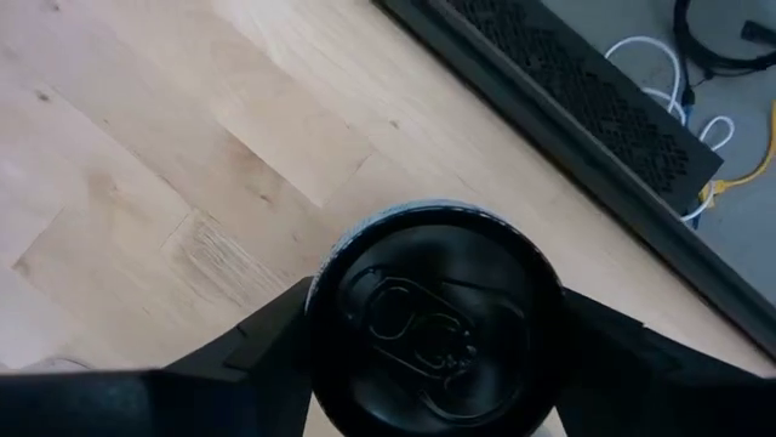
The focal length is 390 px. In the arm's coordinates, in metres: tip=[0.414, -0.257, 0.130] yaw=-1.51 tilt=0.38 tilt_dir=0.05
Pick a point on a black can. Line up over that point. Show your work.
Black can: pixel (437, 321)
Where the gripper would land: (427, 287)
Offset right in the image ≈ 0.000 m
Offset up in the image ≈ -0.003 m
Image right, in the arm's axes = (cos(yaw), sin(yaw)) = (cos(-1.51), sin(-1.51)) = (0.061, -0.998)
Image up, in the arm's axes = (-sin(yaw), cos(yaw)) = (0.998, 0.061)
Move = offset right × image right + offset up × image up = 0.000 × (0.061, -0.998) + (-0.003) × (0.998, 0.061) = (-0.003, 0.000) m
New position = tip + move = (0.414, -0.257) + (-0.003, 0.000) = (0.411, -0.257) m
Length of the move = √((-0.003)² + 0.000²) = 0.003 m
Already lined up (within 0.02 m)? 0.003 < 0.02, so yes
